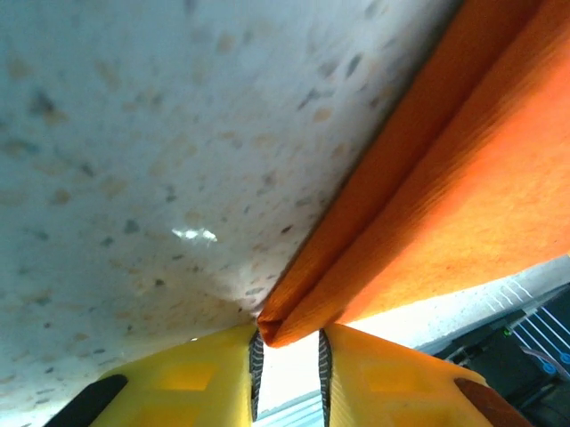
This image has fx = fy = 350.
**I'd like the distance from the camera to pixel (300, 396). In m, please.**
About 0.188 metres.

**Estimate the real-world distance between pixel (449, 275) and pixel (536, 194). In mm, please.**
About 37 millimetres.

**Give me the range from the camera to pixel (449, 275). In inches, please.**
About 4.6 inches.

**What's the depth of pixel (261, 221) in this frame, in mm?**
About 61 millimetres.

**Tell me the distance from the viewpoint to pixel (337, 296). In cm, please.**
About 7.7 centimetres.

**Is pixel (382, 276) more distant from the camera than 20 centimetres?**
No.

